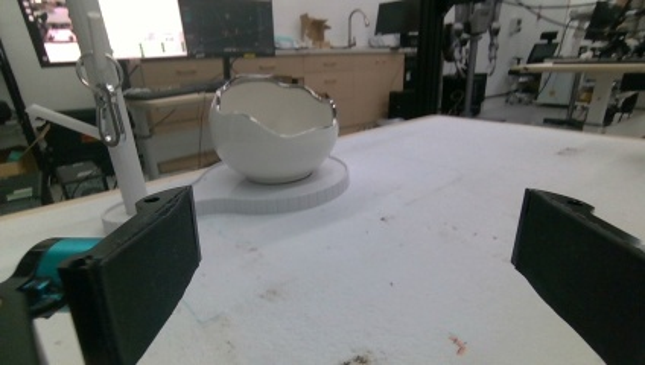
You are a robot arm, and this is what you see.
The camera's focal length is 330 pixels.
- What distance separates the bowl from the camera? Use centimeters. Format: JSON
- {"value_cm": 30}
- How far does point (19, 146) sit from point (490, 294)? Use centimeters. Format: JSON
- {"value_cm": 264}
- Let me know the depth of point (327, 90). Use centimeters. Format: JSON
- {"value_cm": 308}
